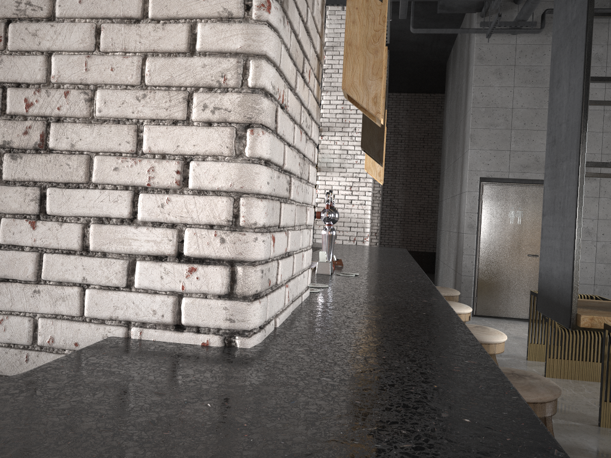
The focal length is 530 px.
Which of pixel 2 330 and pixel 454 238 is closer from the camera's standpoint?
pixel 2 330

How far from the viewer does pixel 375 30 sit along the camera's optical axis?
165cm

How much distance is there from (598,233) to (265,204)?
7746mm

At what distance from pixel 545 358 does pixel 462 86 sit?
5.14 metres

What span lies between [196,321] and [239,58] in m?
0.53

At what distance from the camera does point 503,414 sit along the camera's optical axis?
2.46 feet

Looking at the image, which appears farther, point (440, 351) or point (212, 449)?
point (440, 351)

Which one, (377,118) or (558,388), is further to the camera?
(558,388)

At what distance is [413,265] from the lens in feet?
11.0

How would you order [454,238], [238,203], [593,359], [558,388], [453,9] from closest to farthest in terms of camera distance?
1. [238,203]
2. [558,388]
3. [593,359]
4. [453,9]
5. [454,238]

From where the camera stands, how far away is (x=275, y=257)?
4.07ft

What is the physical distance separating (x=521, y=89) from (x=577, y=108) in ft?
13.3

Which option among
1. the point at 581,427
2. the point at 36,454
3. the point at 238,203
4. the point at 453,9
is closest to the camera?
the point at 36,454

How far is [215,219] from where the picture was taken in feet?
3.44

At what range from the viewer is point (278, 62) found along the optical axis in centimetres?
112

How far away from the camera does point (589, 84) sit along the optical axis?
12.7ft

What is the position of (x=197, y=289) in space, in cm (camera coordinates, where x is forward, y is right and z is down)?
(105, -22, 14)

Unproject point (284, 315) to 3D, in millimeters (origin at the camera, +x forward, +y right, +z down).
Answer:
(1336, -54, 247)

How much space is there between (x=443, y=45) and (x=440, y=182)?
114 inches

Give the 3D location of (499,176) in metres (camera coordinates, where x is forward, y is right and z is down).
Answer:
(7.76, 2.84, -0.62)

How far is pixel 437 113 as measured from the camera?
14.7 meters

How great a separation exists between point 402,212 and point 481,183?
6.86m

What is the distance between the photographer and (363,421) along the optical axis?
2.28ft
